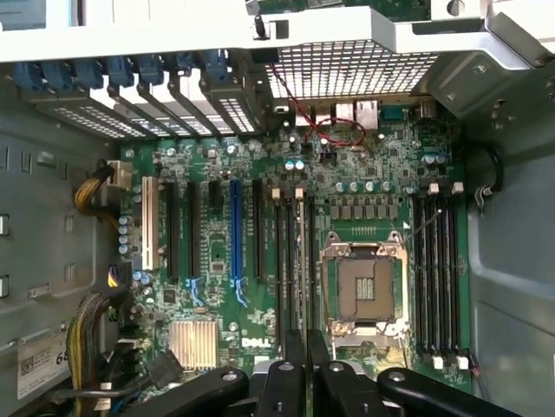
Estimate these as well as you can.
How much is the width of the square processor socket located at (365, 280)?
about 4.9 cm
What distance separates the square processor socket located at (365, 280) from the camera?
about 30.8 cm
